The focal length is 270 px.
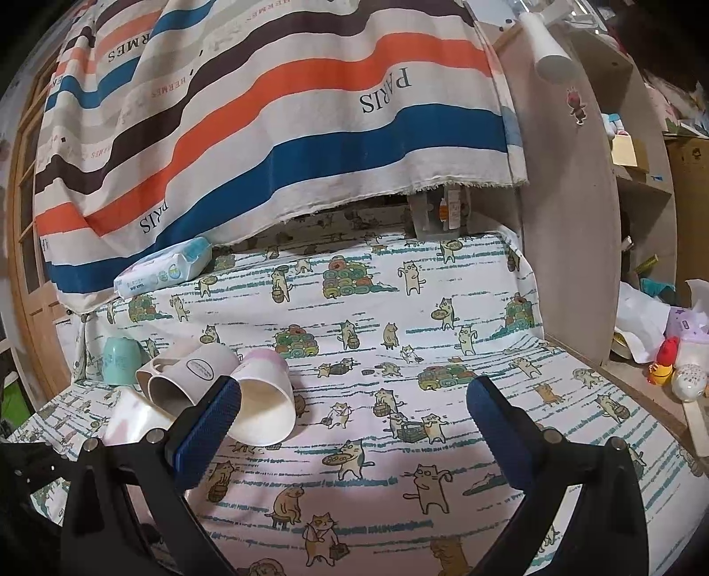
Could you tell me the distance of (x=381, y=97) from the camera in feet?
1.125

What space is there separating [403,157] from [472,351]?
314 millimetres

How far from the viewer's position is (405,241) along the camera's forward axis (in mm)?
430

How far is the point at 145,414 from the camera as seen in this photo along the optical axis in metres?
0.157

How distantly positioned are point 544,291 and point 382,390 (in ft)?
0.975

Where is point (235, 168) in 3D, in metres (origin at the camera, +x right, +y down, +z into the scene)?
(-0.200, -0.220, 0.387)

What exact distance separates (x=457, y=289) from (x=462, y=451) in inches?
10.58

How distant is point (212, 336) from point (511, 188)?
58.2 cm

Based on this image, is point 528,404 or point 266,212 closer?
point 528,404

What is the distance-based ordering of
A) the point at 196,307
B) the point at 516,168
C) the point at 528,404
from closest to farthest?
the point at 528,404
the point at 516,168
the point at 196,307

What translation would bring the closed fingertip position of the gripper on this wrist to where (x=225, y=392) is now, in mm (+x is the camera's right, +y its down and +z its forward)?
(-52, 1, -34)

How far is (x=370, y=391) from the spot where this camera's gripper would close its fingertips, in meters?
0.197

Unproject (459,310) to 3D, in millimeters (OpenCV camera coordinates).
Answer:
(168, 18, 414)

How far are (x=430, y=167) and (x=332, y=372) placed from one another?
1.000 ft

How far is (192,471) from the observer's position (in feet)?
0.202

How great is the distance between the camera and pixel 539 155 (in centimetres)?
28.9

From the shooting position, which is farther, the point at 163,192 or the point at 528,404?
the point at 163,192

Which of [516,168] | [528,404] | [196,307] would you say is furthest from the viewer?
[196,307]

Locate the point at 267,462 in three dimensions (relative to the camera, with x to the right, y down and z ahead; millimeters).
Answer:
(-81, 152, 211)

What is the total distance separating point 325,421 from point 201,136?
497 millimetres

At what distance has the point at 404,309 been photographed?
41.8cm

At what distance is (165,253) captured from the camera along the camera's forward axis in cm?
41.6

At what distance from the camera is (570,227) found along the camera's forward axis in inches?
10.76

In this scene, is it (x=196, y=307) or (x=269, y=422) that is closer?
(x=269, y=422)

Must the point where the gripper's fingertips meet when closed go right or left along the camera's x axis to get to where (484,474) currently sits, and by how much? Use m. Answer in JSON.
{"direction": "right", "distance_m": 0.102}

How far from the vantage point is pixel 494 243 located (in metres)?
0.403

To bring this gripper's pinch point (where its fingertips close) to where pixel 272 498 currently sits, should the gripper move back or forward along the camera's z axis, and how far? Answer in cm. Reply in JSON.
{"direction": "forward", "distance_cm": 3.9}
